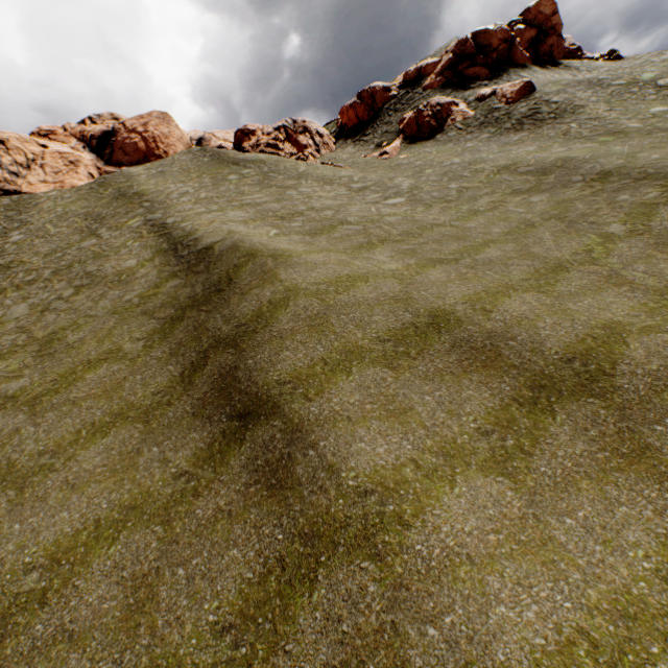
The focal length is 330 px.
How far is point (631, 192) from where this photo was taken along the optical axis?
1530 cm

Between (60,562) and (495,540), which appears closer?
(495,540)

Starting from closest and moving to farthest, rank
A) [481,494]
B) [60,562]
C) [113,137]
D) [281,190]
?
[481,494] < [60,562] < [281,190] < [113,137]

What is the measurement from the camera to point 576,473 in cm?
642

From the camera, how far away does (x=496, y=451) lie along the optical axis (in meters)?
6.92

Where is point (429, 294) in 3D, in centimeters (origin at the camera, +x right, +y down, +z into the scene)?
(316, -129, 1104)

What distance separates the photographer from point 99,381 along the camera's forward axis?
1073 cm

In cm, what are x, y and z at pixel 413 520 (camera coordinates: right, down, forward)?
(135, 316, 566)

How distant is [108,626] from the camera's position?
5.64m

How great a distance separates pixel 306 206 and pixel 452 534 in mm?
19308

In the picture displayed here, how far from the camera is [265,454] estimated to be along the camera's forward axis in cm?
711

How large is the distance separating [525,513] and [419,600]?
8.16 ft

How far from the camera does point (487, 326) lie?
9.54 metres

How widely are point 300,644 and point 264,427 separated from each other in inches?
148

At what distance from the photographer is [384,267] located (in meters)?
13.0

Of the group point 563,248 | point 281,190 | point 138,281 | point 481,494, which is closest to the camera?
point 481,494

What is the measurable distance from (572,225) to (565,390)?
10.3 metres

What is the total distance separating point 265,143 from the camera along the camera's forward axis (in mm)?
34250

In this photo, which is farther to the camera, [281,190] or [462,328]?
[281,190]

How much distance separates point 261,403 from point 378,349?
3.38 meters

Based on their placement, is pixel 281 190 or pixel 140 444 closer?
pixel 140 444

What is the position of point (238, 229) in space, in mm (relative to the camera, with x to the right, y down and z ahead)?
(-4705, -5167, 16453)

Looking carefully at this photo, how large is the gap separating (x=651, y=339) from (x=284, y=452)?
9.32m
